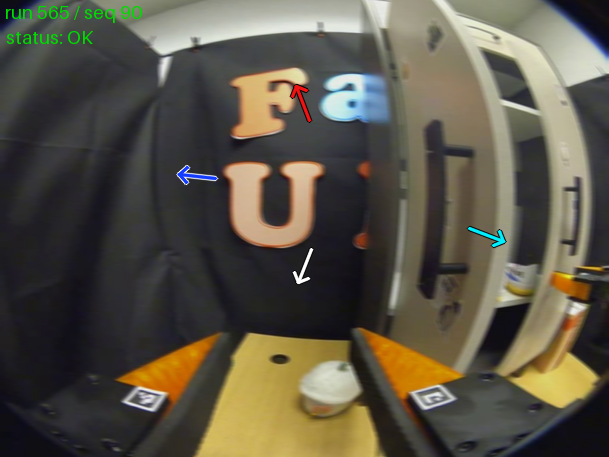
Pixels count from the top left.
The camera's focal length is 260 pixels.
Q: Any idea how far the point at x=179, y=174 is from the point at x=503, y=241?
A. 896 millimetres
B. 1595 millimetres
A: A. 896 millimetres
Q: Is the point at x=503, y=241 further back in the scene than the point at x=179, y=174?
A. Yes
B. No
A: B. No
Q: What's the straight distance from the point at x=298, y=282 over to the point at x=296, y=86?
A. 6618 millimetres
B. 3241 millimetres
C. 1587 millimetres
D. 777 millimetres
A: D. 777 millimetres
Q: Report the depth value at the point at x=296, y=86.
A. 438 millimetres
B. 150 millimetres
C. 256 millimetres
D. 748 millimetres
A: D. 748 millimetres
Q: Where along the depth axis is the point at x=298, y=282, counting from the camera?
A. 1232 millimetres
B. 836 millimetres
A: B. 836 millimetres
